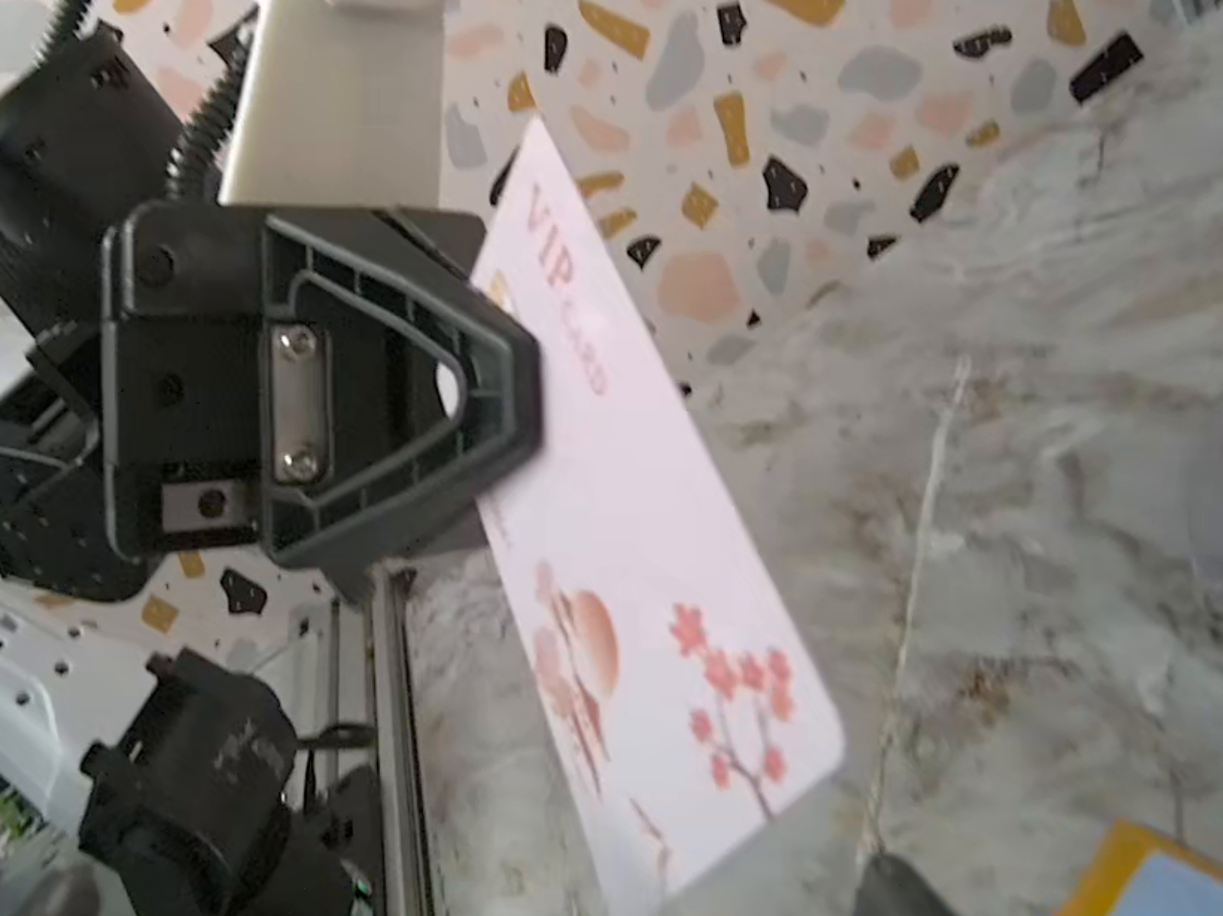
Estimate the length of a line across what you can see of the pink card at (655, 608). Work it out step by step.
Actual size ≈ 8.7 cm
Endpoints: (511, 174), (735, 848)
Size in the image = √((735 - 511)² + (848 - 174)²) = 710 px
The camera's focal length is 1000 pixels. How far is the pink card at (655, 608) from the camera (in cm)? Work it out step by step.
Depth = focal length · actual size / size in the image = 1000 · 8.7 / 710 = 12.3 cm
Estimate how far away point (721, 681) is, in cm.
10.7
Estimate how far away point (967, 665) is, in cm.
39.1
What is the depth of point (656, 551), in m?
0.117
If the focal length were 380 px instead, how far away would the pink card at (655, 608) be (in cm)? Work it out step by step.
Depth = focal length · actual size / size in the image = 380 · 8.7 / 710 = 4.7 cm
